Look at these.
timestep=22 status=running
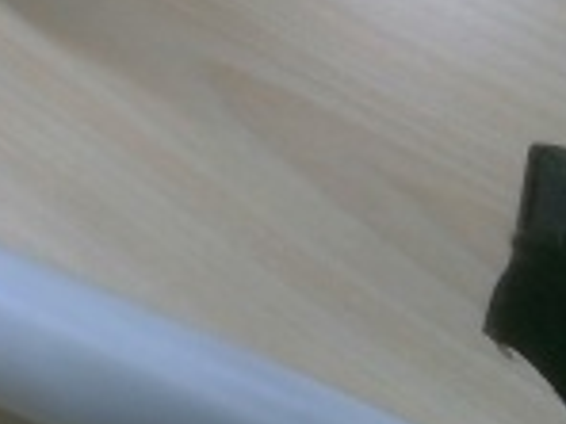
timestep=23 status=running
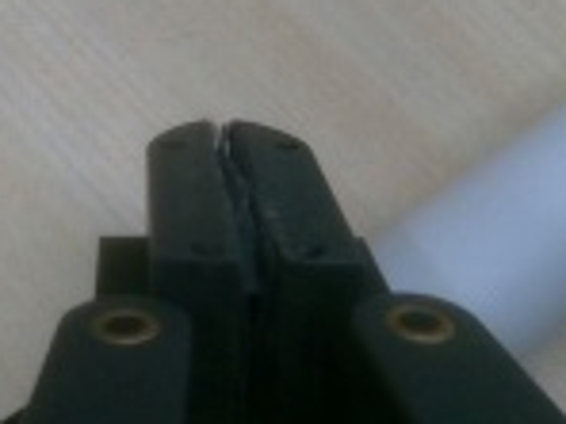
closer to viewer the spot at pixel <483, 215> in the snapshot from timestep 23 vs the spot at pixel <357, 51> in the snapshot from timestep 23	The spot at pixel <483, 215> in the snapshot from timestep 23.
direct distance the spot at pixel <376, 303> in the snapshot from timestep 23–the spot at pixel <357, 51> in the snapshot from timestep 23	8 cm.
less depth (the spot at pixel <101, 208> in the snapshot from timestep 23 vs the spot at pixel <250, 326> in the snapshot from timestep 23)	The spot at pixel <250, 326> in the snapshot from timestep 23.
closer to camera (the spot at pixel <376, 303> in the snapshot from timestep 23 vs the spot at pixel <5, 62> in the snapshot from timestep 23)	The spot at pixel <376, 303> in the snapshot from timestep 23.
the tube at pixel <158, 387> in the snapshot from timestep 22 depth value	14 cm.
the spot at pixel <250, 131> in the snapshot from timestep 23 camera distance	10 cm.
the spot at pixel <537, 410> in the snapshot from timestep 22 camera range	17 cm.
